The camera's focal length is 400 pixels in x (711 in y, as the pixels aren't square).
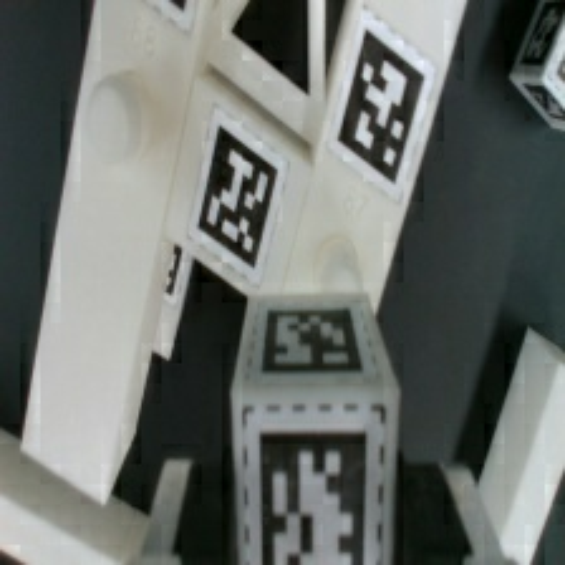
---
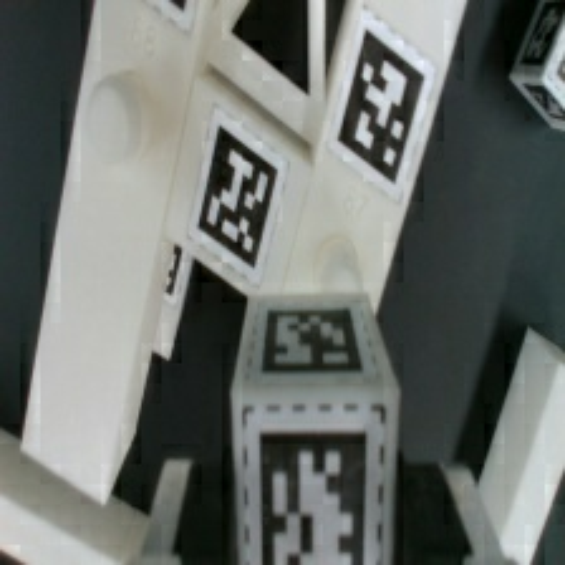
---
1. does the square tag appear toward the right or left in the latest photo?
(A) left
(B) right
(B) right
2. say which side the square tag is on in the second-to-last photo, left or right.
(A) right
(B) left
(A) right
